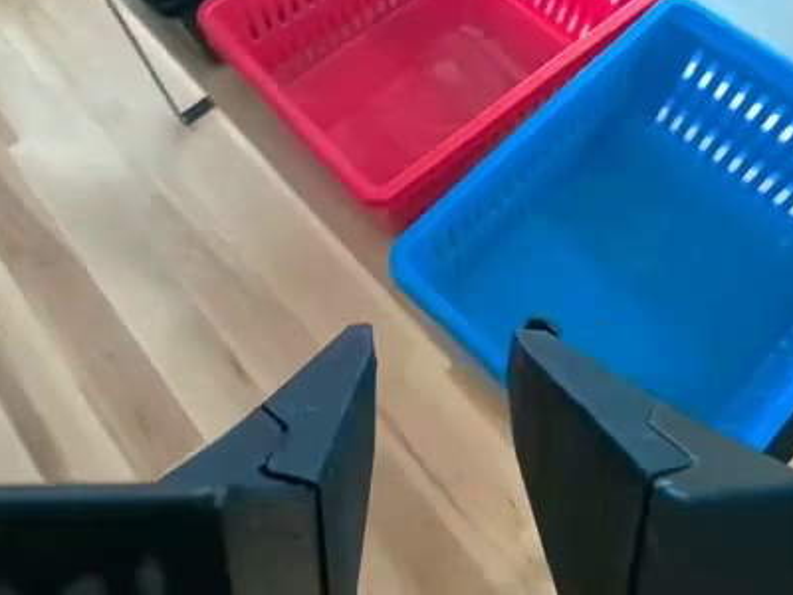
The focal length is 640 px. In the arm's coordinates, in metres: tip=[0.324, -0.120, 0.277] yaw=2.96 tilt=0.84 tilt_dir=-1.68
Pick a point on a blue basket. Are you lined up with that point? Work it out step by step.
Blue basket: pixel (690, 221)
Spot straight below the gripper: (444, 504)
Error right in the image ≈ 0.106 m
Error up in the image ≈ 0.096 m
Image right, in the arm's axes = (cos(yaw), sin(yaw)) = (cos(2.96), sin(2.96)) = (-0.984, 0.181)
Image up, in the arm's axes = (-sin(yaw), cos(yaw)) = (-0.181, -0.984)
Move = error right × image right + error up × image up = 0.106 × (-0.984, 0.181) + 0.096 × (-0.181, -0.984) = (-0.122, -0.075) m
Goal = tip + move = (0.324, -0.120) + (-0.122, -0.075) = (0.202, -0.195) m
Length of the move = √((-0.122)² + (-0.075)²) = 0.143 m
Lined up (within 0.02 m)? 0.143 ≥ 0.02, so no
